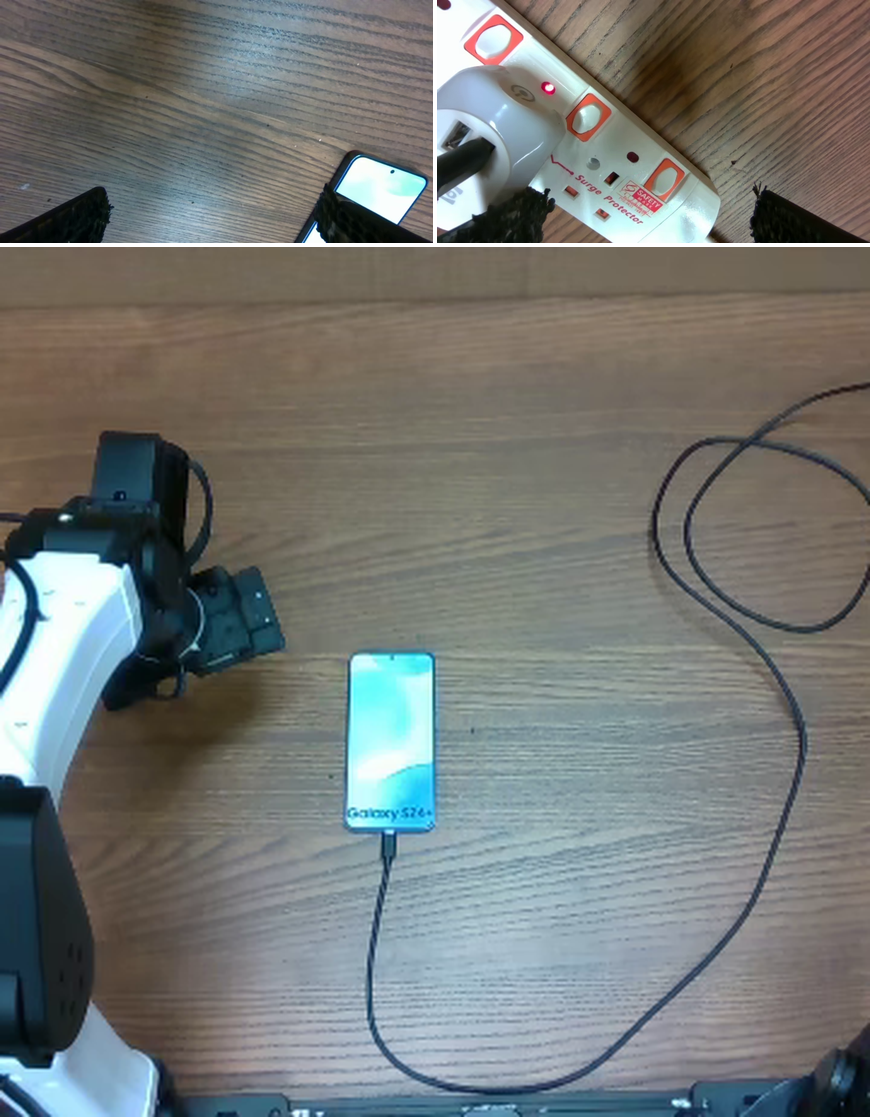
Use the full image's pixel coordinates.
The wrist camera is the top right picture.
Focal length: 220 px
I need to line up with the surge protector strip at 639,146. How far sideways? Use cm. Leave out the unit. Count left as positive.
+0.6
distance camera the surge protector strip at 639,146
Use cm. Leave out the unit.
11.8
